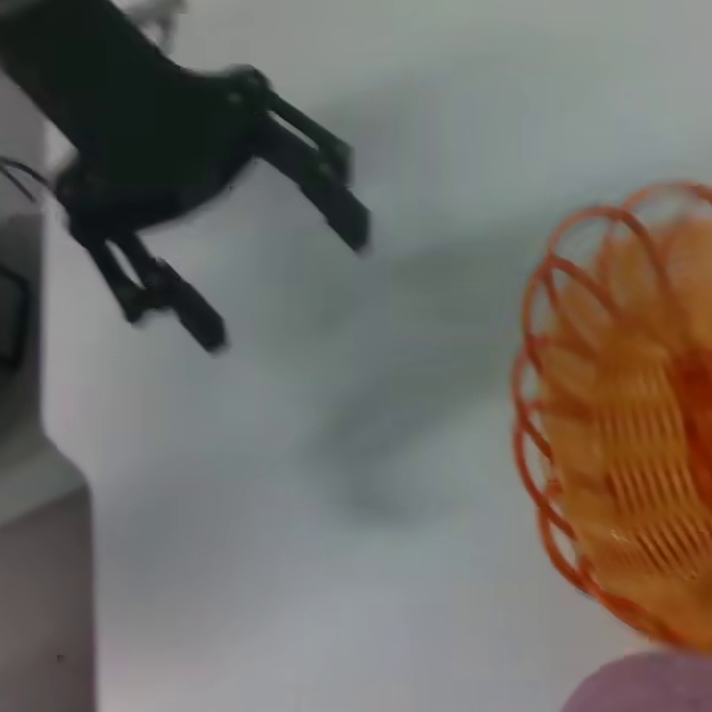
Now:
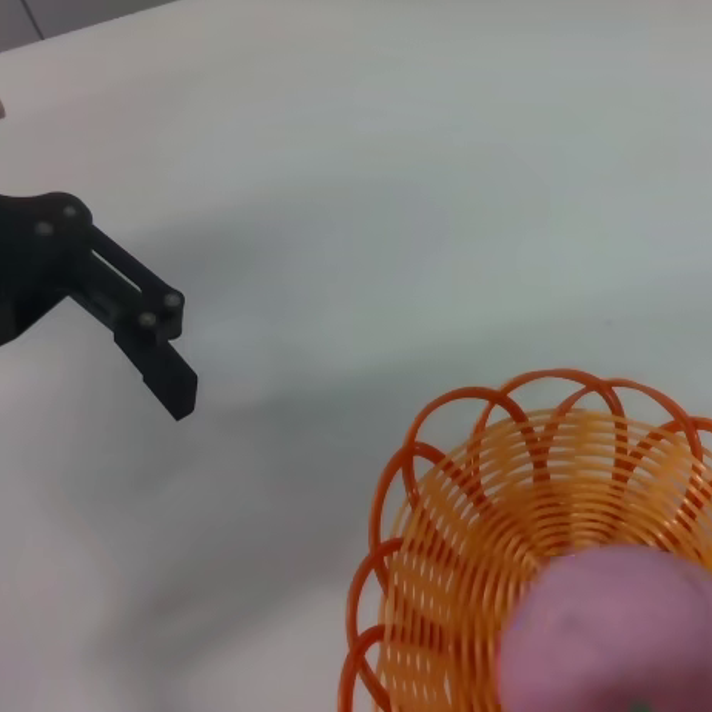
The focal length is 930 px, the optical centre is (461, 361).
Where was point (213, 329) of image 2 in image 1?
[363, 194]
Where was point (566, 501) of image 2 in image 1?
[685, 299]
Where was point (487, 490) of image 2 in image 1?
[616, 296]
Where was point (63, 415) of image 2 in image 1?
[251, 276]
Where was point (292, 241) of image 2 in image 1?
[421, 111]
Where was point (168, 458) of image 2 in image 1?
[342, 302]
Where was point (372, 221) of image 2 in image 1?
[491, 84]
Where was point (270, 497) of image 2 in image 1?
[431, 324]
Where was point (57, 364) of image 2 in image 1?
[238, 236]
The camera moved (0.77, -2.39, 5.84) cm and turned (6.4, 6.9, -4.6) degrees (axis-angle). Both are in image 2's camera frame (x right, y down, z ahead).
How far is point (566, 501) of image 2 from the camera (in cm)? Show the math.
Match in image 1: (685, 299)
Lens distortion: small
Without the rotation = (685, 299) rotated by (-6.4, -6.9, 4.6) degrees = (569, 417)
Shift in y = 417 - 501 = -84 px
Pixels from centre = 417 - 361 = 56 px
Depth = (focal length × move down - pixels from centre × move ahead) / shift = (930 × (-2.39) - 56 × 5.84) / (-84) = (-2222.7 - 327.04) / (-84) = -2549.74 / (-84) = 30.4 cm
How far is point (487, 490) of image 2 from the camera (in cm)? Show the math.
Match in image 1: (616, 296)
Lens distortion: small
Without the rotation = (616, 296) rotated by (-6.4, -6.9, 4.6) degrees = (503, 408)
Shift in y = 408 - 490 = -82 px
Pixels from centre = 408 - 361 = 47 px
Depth = (focal length × move down - pixels from centre × move ahead) / shift = (930 × (-2.39) - 47 × 5.84) / (-82) = (-2222.7 - 274.48) / (-82) = -2497.18 / (-82) = 30.5 cm
